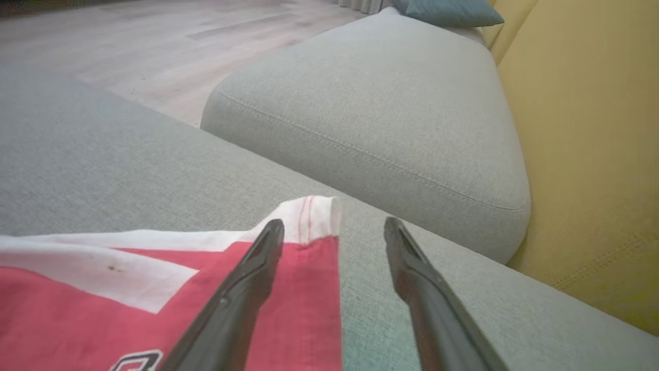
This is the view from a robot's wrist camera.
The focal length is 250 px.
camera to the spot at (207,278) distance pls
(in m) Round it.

about 0.11 m

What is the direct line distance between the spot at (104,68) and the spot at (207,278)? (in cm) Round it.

about 142 cm

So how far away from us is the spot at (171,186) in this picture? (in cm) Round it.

about 20 cm

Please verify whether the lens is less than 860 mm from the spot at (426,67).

yes

